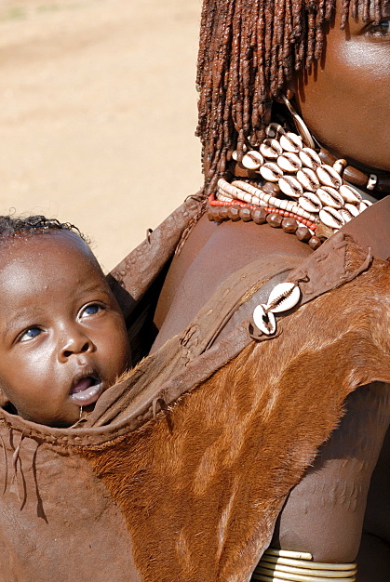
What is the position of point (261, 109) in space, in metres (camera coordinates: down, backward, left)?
(-0.29, -1.70, -0.11)

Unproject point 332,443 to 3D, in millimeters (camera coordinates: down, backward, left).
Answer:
(190, -1322, -171)

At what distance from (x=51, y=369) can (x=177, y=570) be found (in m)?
0.38

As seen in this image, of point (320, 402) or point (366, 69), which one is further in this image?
point (366, 69)

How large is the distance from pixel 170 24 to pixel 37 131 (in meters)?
3.00

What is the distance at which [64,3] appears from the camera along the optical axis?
436 inches

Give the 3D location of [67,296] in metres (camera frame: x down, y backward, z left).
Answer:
(0.01, -1.73, 0.21)

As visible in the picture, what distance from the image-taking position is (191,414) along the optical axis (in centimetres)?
142

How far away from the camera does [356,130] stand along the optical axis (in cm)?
164

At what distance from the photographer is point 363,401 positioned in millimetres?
1328

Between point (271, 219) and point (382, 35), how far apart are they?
0.33 metres

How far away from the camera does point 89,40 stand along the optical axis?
9.90 meters

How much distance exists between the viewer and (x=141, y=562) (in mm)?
1509

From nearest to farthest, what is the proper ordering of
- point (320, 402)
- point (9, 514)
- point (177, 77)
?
1. point (320, 402)
2. point (9, 514)
3. point (177, 77)

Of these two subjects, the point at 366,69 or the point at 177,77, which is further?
the point at 177,77

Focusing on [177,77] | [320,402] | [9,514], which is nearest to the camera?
[320,402]

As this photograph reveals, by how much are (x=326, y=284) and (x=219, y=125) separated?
1.66 feet

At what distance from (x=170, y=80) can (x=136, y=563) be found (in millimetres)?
7667

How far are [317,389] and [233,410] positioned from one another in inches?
5.0

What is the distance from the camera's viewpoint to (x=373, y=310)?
1321 millimetres

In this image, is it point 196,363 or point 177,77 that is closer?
point 196,363

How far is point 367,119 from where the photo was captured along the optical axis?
1.63 metres

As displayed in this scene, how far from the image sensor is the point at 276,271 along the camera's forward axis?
1.45 metres
